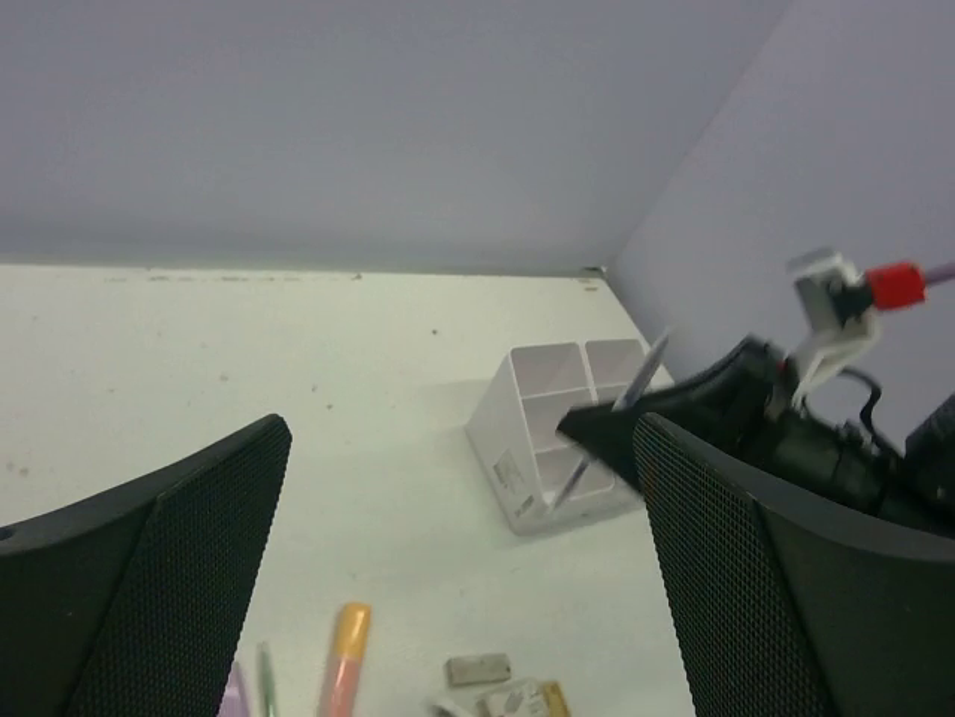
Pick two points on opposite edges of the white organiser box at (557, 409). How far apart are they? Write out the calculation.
Real span ≈ 19.8 cm
Edges: (552, 344), (567, 526)
Span in the image = sqrt((567 - 552)^2 + (526 - 344)^2) = 183 px
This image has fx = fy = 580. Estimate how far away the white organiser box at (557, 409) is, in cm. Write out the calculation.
Depth = focal length * real span / span in the image = 580 * 19.8 / 183 = 62.8 cm
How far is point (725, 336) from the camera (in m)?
0.86
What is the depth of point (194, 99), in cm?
55.2
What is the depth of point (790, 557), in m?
0.08
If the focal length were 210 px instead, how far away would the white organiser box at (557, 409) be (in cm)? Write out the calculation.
Depth = focal length * real span / span in the image = 210 * 19.8 / 183 = 22.7 cm
